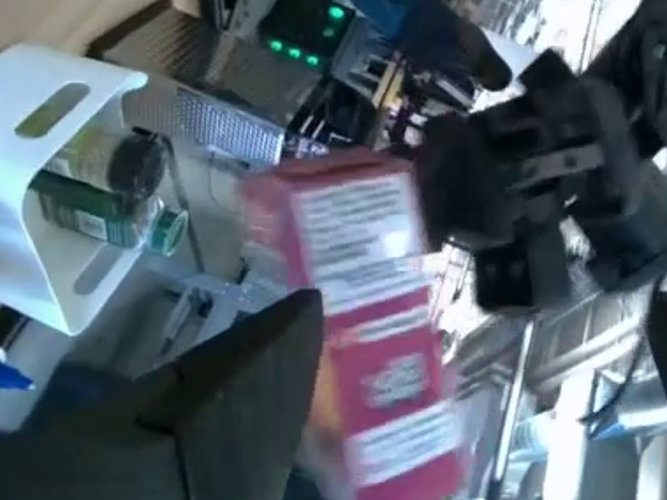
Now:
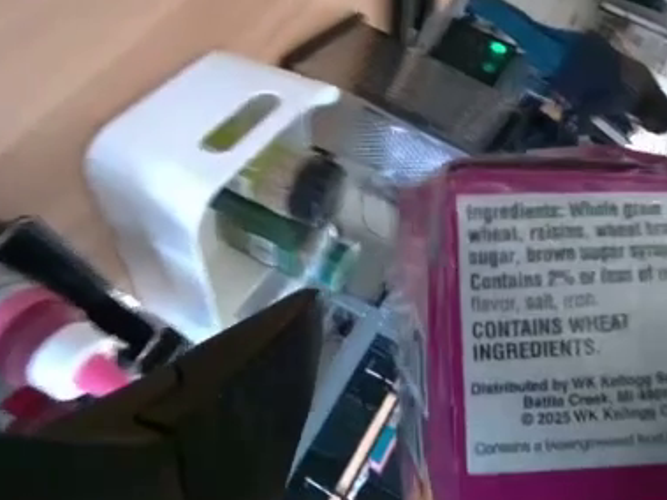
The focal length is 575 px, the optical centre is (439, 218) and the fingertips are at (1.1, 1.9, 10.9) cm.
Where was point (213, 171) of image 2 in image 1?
[30, 155]
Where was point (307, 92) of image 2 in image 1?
[116, 79]
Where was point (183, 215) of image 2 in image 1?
[6, 197]
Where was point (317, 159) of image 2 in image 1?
[135, 138]
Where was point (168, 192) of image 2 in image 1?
out of view
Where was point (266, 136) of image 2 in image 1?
[81, 120]
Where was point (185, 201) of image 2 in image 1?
[6, 183]
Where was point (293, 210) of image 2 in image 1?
[115, 185]
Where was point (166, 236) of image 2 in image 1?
out of view
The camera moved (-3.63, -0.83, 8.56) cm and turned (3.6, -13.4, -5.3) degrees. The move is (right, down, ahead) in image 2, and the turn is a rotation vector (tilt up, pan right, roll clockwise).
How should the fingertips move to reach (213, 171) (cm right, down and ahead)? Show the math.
Match in image 1: (30, 155)
Lens distortion: small
Without the rotation = (30, 155) rotated by (-3.6, 13.4, 5.3) degrees = (213, 170)
Parallax in y = 170 - 171 = -1 px, too small to triangulate
Depth ≈ 29.3 cm
Right of the camera = (x - centre x) * depth / focal length = (213 - 439) * 29.3 / 575 = -11.5 cm
Down from the camera = (y - centre y) * depth / focal length = (171 - 218) * 29.3 / 575 = -2.4 cm
From the fingertips = (right, down, depth) - fingertips = (-11.5, -2.4, 29.3) - (1.1, 1.9, 10.9) = (-12.6, -4.3, 18.4) cm
Would the fingertips close on that exact spot? no
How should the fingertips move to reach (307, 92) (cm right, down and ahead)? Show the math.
Match in image 1: (116, 79)
Lens distortion: small, but the shift is too small to rely on once the turn is undone
Depth ≈ 34.5 cm
Right of the camera = (x - centre x) * depth / focal length = (307 - 439) * 34.5 / 575 = -7.9 cm
Down from the camera = (y - centre y) * depth / focal length = (92 - 218) * 34.5 / 575 = -7.6 cm
From the fingertips = (right, down, depth) - fingertips = (-7.9, -7.6, 34.5) - (1.1, 1.9, 10.9) = (-9.0, -9.5, 23.6) cm
Would the fingertips close on that exact spot? no
